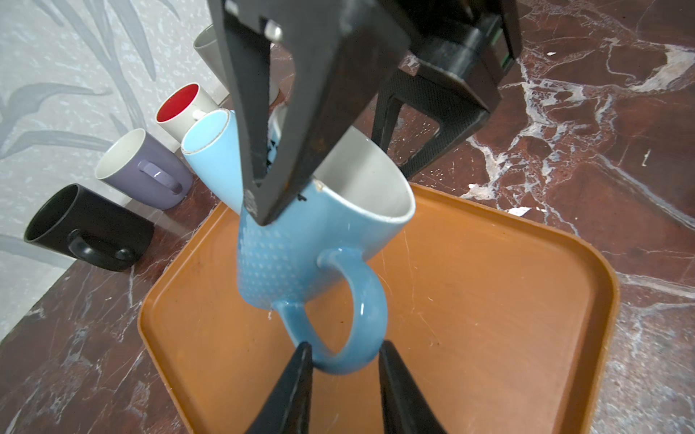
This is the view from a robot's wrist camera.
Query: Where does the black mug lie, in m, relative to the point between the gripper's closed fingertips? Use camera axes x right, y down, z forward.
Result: (-0.320, -0.041, 0.200)
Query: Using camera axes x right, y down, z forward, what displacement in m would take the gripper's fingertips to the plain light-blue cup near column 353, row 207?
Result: (0.003, -0.054, -0.003)
